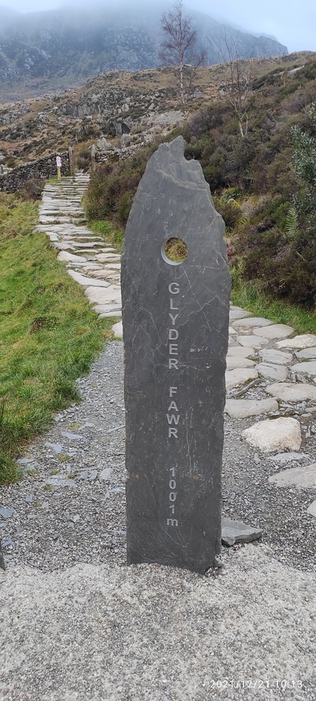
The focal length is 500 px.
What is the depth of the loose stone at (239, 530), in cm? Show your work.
Endpoints: (221, 527), (262, 535)
Actual size ≈ 19.7 cm
Size in the image = √((262 - 221)² + (535 - 527)²) = 42 px
Depth = focal length · actual size / size in the image = 500 · 19.7 / 42 = 234.5 cm
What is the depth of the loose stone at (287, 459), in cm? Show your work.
Endpoints: (271, 461), (309, 455)
Actual size ≈ 23.4 cm
Size in the image = √((309 - 271)² + (461 - 455)²) = 38 px
Depth = focal length · actual size / size in the image = 500 · 23.4 / 38 = 307.9 cm
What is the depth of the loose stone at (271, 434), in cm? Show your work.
Endpoints: (241, 436), (301, 433)
Actual size ≈ 38.8 cm
Size in the image = √((301 - 241)² + (436 - 433)²) = 60 px
Depth = focal length · actual size / size in the image = 500 · 38.8 / 60 = 323.3 cm
